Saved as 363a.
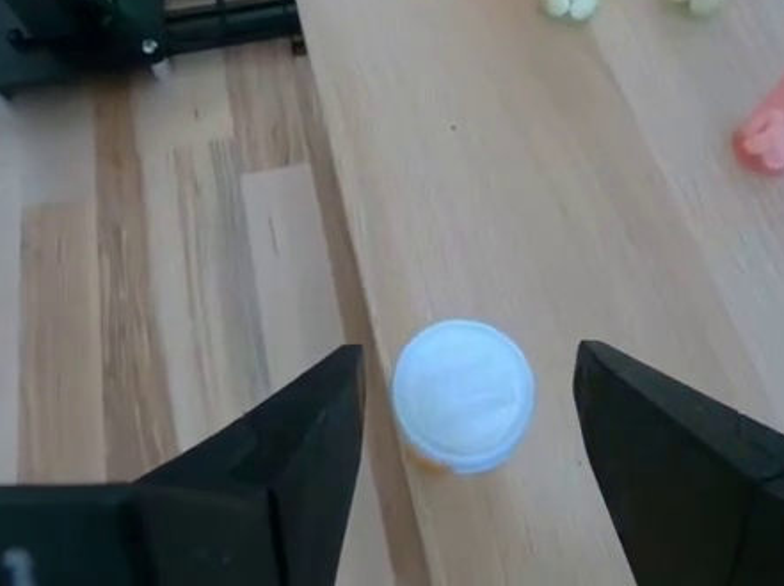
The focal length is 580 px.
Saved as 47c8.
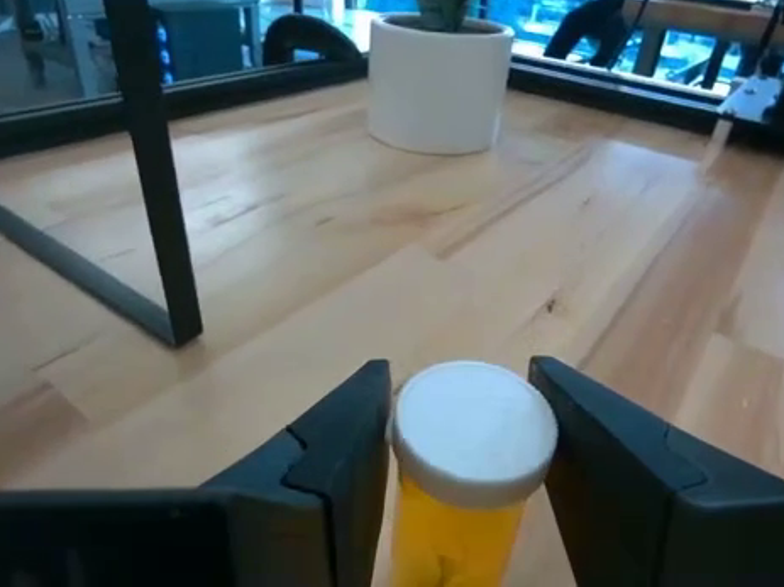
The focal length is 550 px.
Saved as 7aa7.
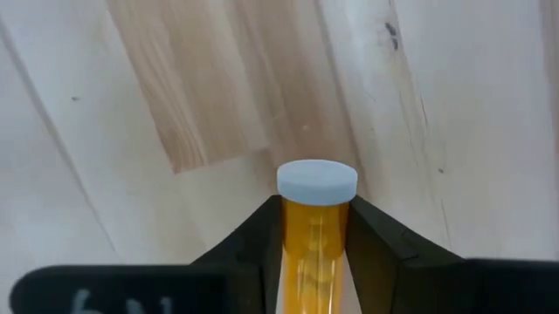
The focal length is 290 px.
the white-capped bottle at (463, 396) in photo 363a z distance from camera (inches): 4.1
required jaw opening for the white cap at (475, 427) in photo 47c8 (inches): 1.0
